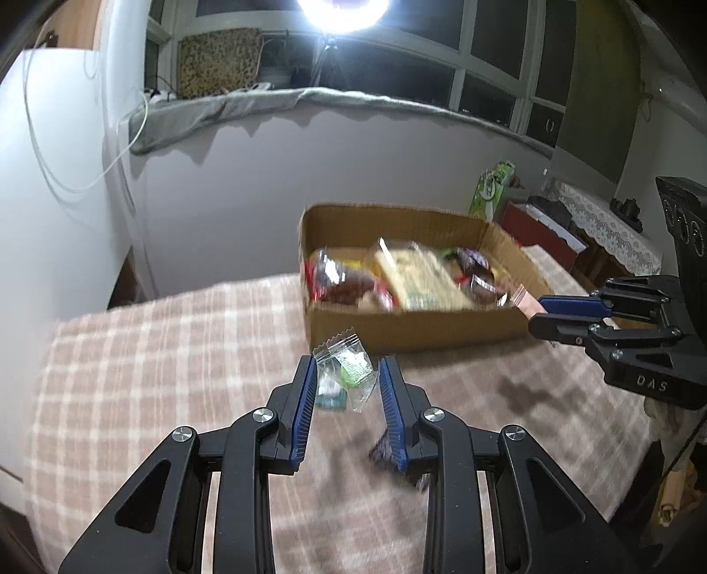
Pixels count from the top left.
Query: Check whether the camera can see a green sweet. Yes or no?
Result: yes
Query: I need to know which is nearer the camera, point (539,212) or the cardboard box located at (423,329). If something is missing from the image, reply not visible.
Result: the cardboard box located at (423,329)
